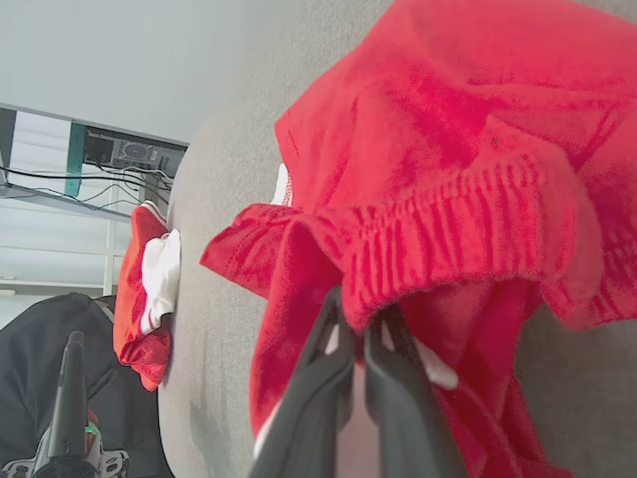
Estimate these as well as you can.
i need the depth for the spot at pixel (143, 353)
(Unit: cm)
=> 56.3
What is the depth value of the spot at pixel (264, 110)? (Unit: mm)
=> 392
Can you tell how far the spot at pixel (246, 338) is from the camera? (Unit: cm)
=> 35.2
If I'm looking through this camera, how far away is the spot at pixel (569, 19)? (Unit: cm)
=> 12.1
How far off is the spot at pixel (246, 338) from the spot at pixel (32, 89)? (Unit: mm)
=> 876
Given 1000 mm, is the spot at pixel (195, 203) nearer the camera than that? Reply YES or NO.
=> YES.
